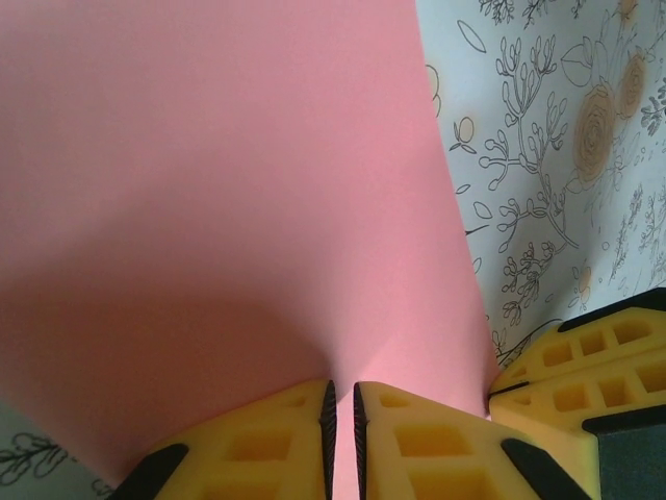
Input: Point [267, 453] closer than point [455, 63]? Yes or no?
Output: Yes
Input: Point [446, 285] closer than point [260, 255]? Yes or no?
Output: No
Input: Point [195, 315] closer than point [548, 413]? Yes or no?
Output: Yes
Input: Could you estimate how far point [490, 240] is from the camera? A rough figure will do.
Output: 0.13 meters
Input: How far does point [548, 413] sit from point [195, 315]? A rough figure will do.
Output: 0.11 meters
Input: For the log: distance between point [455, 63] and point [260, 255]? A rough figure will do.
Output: 0.07 meters
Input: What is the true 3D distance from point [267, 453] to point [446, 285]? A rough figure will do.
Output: 0.07 meters
